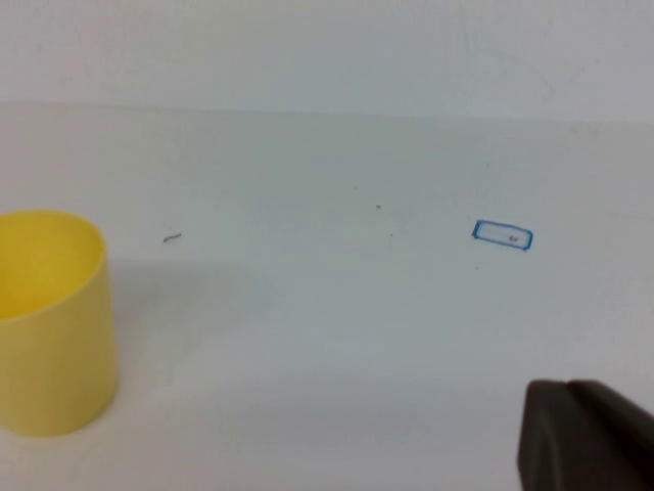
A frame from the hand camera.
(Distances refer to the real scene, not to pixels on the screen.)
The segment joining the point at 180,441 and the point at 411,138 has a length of 30 centimetres.
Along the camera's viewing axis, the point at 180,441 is 28 centimetres out.
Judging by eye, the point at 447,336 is 33 centimetres from the camera.
